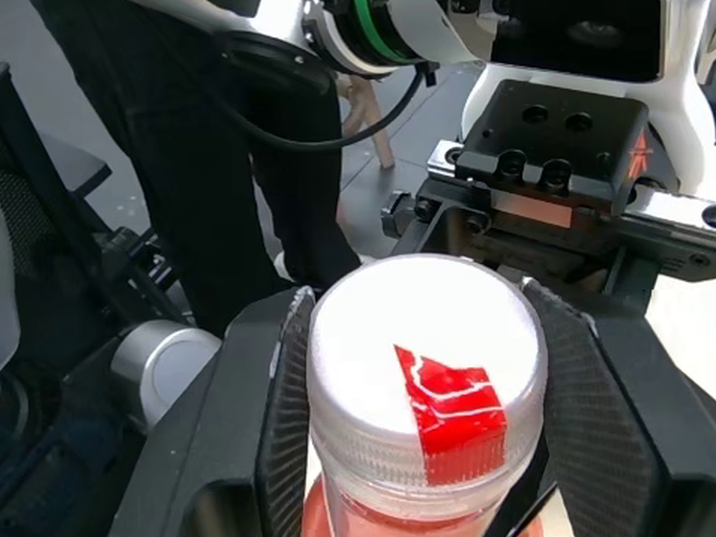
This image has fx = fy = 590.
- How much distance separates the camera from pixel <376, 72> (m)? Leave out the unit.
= 0.301
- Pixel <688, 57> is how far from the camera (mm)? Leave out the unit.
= 124
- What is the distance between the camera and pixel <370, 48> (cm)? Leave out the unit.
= 28.0
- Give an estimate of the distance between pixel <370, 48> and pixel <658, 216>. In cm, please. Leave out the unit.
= 19.4
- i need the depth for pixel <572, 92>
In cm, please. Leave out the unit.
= 12.9
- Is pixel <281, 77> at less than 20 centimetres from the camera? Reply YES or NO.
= NO
